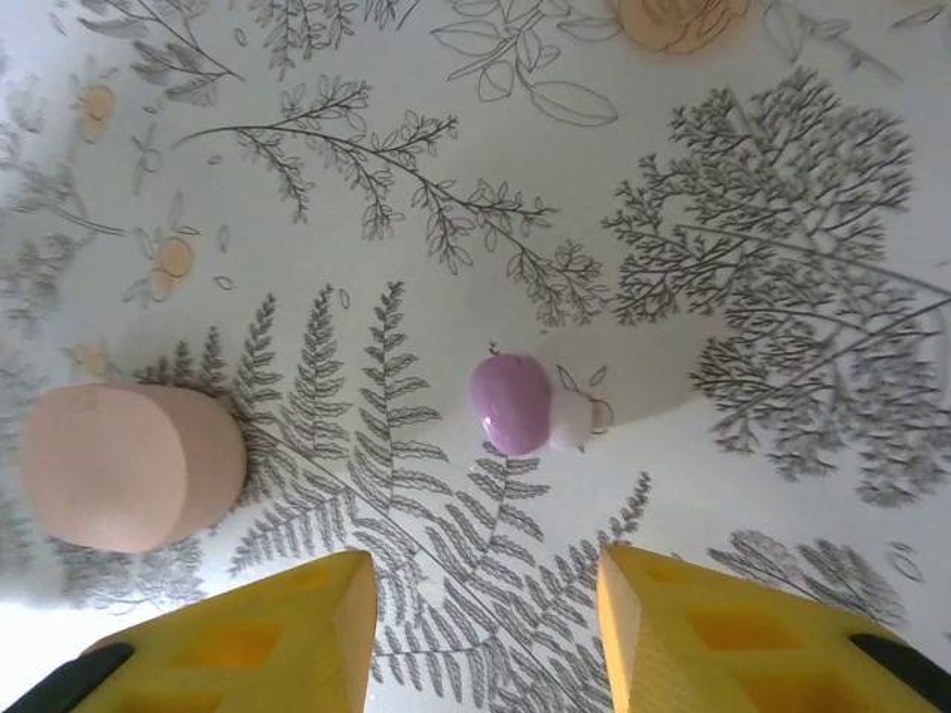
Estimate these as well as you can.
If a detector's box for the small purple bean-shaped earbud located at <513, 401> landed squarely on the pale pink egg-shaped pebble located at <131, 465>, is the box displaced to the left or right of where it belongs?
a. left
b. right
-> a.
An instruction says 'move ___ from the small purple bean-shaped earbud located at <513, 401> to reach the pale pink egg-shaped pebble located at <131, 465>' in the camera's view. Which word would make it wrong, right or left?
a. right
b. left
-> a.
